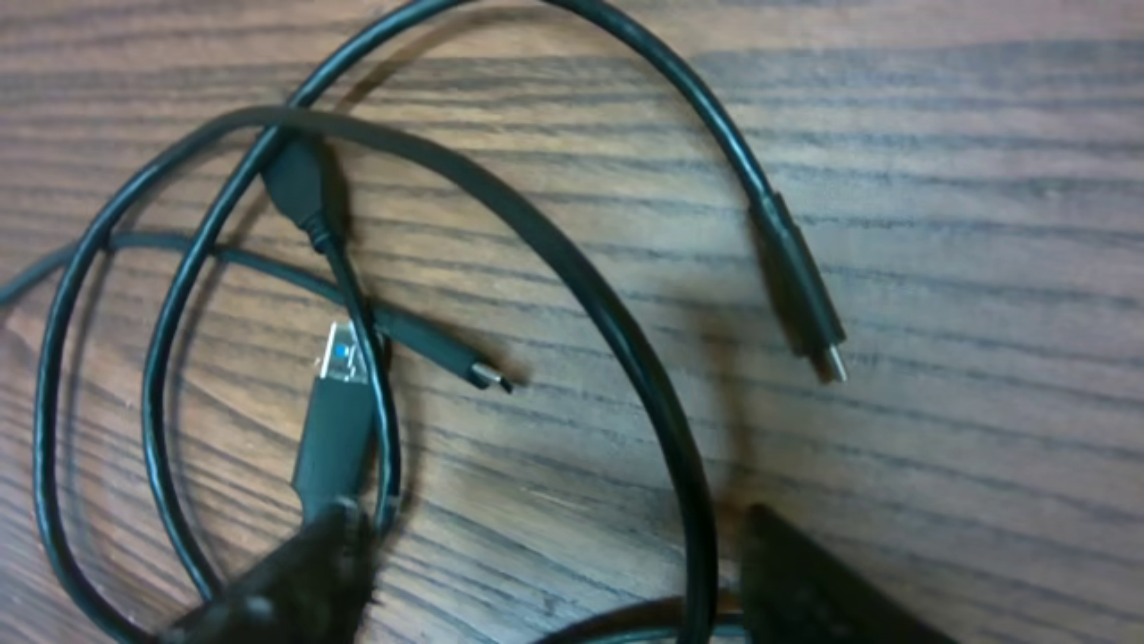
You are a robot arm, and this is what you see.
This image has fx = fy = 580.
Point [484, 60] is zero centimetres above the table.
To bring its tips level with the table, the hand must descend three centimetres.
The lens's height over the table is twelve centimetres.
